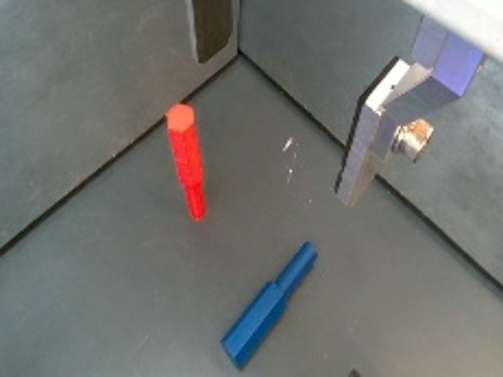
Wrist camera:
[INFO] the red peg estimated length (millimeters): 100
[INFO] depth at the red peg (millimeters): 276
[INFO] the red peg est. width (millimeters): 21
